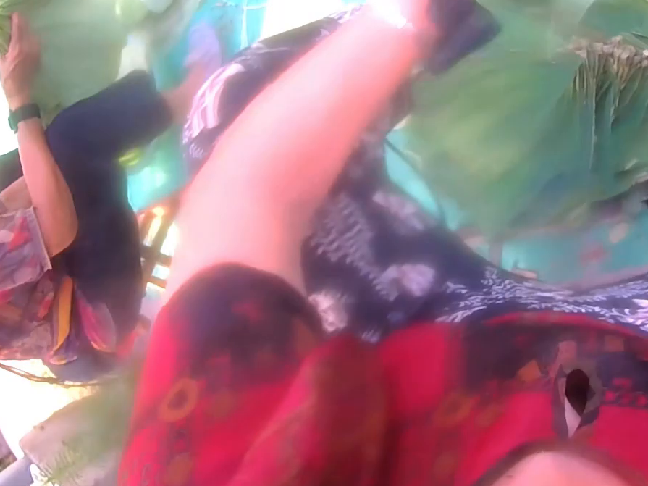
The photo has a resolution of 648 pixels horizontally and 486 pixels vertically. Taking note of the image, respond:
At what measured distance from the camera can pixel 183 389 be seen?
199mm

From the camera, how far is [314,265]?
39.2cm

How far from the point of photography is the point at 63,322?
740 millimetres

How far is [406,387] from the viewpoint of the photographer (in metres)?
0.236

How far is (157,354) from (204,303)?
0.134 feet

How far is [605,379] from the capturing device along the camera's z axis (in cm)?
20.3

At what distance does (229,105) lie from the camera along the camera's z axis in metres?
0.349

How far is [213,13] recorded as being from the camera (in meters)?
0.943

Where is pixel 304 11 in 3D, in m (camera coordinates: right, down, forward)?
(-0.060, -0.452, 0.805)

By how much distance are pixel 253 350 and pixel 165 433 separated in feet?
0.208

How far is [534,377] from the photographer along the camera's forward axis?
0.684ft

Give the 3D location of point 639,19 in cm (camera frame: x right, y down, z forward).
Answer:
(39.5, -29.0, 41.5)

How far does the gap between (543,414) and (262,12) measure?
0.924 metres

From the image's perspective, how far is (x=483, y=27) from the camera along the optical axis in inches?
11.64

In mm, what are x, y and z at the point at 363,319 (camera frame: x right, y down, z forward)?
(34, 69, 401)
